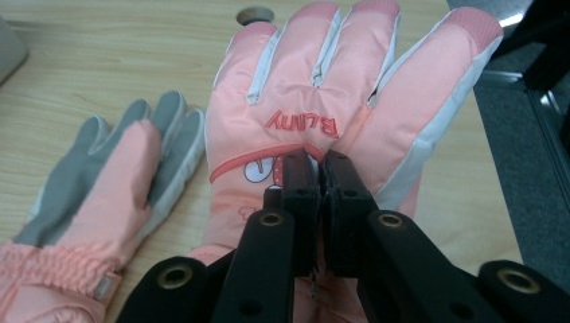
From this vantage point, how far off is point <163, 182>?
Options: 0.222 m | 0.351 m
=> 0.222 m
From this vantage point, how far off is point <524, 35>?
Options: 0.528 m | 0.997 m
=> 0.997 m
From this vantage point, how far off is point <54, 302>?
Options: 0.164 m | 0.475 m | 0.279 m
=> 0.164 m
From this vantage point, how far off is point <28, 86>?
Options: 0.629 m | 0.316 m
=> 0.316 m
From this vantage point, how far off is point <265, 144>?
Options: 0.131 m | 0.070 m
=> 0.131 m
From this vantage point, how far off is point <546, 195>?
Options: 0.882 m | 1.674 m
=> 0.882 m
